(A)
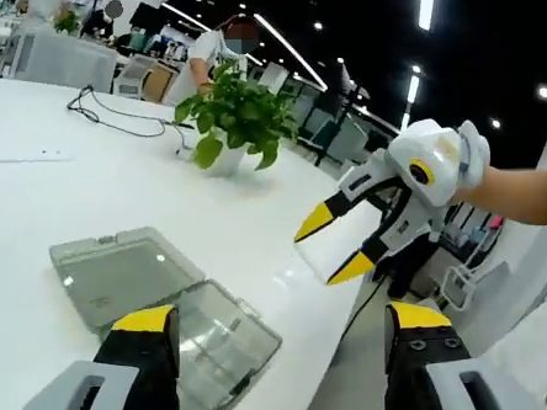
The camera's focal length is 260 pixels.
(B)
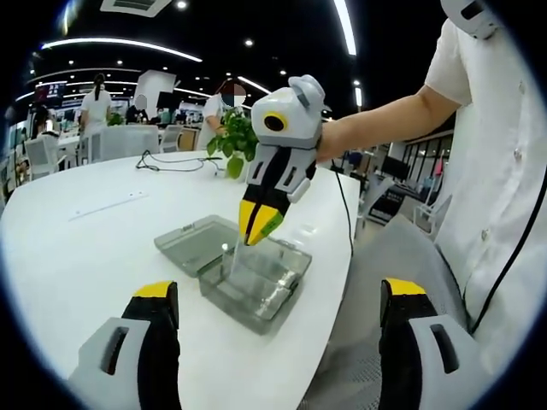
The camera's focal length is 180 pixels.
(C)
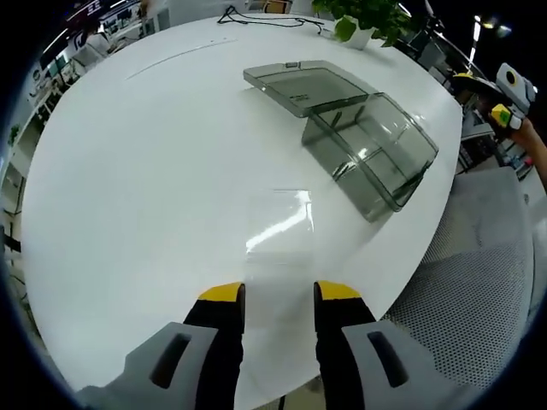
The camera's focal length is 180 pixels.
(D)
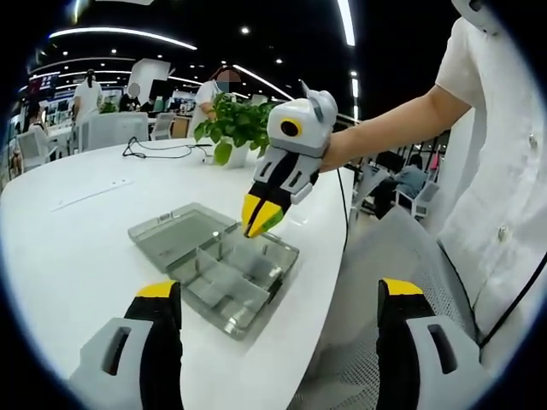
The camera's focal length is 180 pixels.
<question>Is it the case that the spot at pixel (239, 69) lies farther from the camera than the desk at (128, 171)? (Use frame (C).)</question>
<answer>yes</answer>
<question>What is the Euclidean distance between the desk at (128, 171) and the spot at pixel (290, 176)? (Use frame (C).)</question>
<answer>0.6 ft</answer>
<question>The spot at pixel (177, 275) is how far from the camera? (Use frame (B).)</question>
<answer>0.8 ft</answer>
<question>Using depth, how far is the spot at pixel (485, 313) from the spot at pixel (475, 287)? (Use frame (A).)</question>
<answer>1.1 ft</answer>
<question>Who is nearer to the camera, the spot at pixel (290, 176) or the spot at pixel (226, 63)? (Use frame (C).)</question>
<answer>the spot at pixel (290, 176)</answer>
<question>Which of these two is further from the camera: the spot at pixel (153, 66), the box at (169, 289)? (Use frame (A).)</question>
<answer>the spot at pixel (153, 66)</answer>
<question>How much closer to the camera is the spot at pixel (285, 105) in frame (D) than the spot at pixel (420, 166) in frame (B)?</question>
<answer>12.1 ft</answer>
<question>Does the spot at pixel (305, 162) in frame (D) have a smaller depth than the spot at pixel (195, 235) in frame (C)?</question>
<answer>no</answer>
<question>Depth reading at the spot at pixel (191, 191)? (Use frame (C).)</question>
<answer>0.5 ft</answer>
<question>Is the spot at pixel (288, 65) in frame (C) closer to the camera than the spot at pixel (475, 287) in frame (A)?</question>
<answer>yes</answer>
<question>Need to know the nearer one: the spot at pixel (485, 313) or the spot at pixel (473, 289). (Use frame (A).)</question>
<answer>the spot at pixel (485, 313)</answer>
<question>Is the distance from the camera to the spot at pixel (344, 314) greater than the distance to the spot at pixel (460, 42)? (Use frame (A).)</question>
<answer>no</answer>
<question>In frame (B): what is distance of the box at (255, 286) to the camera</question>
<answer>0.9 ft</answer>
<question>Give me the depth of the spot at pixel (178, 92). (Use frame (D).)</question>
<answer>13.2 ft</answer>
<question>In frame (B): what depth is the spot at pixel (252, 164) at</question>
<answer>0.7 ft</answer>
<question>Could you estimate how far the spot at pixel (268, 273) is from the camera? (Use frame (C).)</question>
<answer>0.4 ft</answer>
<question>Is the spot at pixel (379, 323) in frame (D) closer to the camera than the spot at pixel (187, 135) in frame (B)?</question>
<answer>yes</answer>
